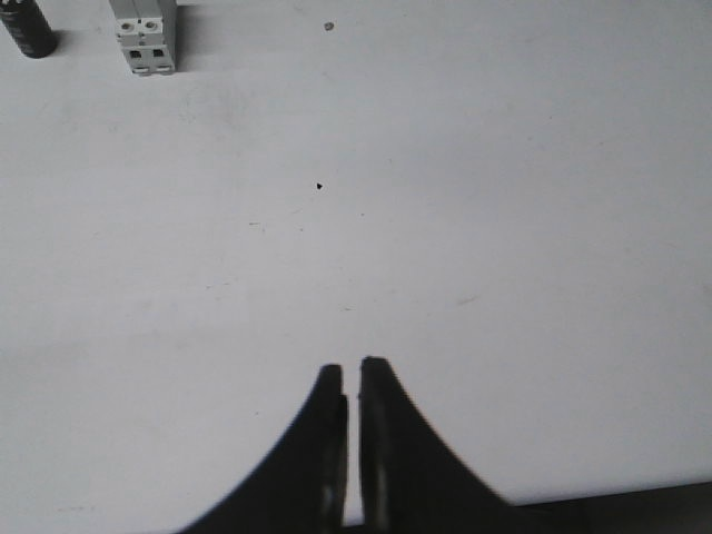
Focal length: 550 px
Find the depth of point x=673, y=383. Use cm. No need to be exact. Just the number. 36
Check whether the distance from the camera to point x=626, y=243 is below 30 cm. No
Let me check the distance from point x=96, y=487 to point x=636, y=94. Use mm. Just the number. 496
